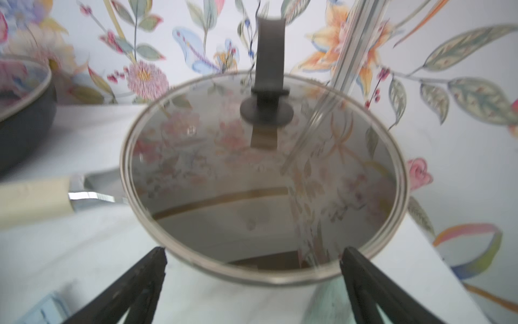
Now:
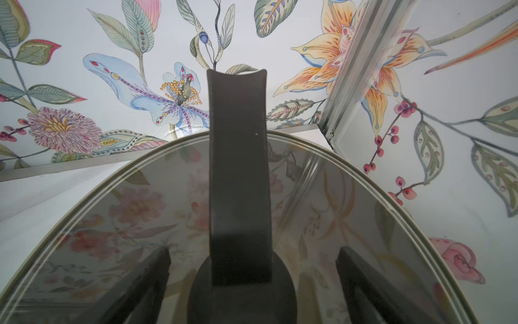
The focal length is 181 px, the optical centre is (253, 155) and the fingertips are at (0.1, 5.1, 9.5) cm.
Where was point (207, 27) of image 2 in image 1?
[250, 15]
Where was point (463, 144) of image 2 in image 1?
[415, 86]
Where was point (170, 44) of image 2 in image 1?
[226, 25]
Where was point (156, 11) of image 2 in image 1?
[221, 3]
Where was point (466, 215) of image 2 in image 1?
[419, 135]
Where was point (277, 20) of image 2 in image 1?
[295, 15]
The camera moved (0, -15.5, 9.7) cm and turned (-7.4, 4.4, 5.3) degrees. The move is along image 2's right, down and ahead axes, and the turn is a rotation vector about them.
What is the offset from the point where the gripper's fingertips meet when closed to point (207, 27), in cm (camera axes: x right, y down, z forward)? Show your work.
Same point in image 1: (250, 15)
Lens distortion: small, but non-square pixels can throw off triangulation
Depth: about 23.5 cm
Right of the camera: about -5.9 cm
Down from the camera: about -15.5 cm
Offset = (right, down, depth) - fingertips = (-5.9, -15.5, 23.5) - (0.1, 5.1, 9.5) = (-6.0, -20.6, 14.0) cm
Between the fingers? no
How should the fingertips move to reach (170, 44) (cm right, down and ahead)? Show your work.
Same point in image 1: (226, 25)
Lens distortion: small, but non-square pixels can throw off triangulation
Depth: about 23.9 cm
Right of the camera: about -10.9 cm
Down from the camera: about -13.7 cm
Offset = (right, down, depth) - fingertips = (-10.9, -13.7, 23.9) - (0.1, 5.1, 9.5) = (-11.0, -18.8, 14.4) cm
Between the fingers? no
